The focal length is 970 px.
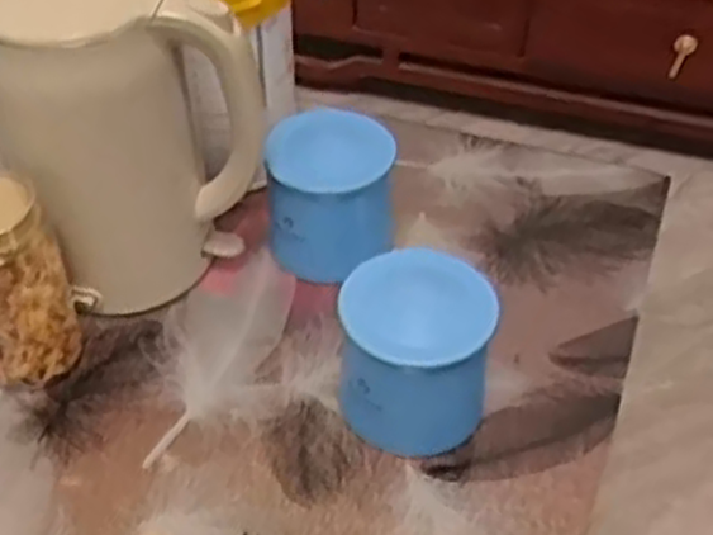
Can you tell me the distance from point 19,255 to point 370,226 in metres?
0.26

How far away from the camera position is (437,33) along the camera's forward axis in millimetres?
1561

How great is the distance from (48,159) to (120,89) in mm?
77

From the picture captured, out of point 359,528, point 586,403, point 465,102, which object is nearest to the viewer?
point 359,528

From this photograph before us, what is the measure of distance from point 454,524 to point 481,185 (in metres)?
0.34

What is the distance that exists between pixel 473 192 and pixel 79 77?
1.202 feet

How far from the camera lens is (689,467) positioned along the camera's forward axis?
124.0 centimetres

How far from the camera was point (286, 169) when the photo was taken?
73.6 cm

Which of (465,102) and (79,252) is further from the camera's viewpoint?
(465,102)

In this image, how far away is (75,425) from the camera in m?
0.68

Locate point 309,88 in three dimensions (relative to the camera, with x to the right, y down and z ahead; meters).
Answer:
(-0.086, -0.318, 1.731)

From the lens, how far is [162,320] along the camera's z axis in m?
0.76

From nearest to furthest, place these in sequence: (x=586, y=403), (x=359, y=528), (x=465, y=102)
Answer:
1. (x=359, y=528)
2. (x=586, y=403)
3. (x=465, y=102)

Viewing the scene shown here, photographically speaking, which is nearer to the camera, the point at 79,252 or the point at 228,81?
the point at 228,81

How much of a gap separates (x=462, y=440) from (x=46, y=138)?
0.36 m

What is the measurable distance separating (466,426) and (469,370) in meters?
0.05

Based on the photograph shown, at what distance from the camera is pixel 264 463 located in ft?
2.14

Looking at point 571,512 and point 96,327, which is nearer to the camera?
point 571,512

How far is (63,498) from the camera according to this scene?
0.63 meters

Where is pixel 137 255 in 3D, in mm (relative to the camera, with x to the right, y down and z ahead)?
(-172, -9, 749)

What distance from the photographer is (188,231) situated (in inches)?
29.80

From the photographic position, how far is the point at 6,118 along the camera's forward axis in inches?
26.09

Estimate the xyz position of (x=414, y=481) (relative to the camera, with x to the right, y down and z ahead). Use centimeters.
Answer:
(3.8, 14.3, 65.0)
